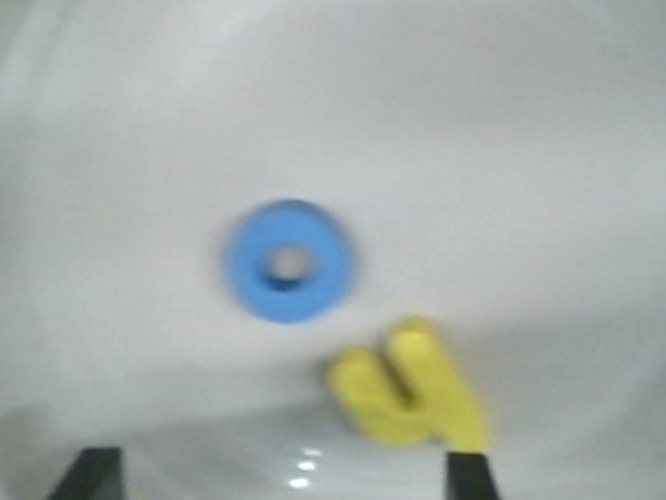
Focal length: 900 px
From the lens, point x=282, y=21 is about 17.0 centimeters away.
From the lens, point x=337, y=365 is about 19.4 centimeters away.
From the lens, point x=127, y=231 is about 18.5 centimeters away.
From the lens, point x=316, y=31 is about 17.1 centimeters away.
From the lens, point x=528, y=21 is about 16.9 centimeters away.
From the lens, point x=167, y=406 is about 19.8 centimeters away.
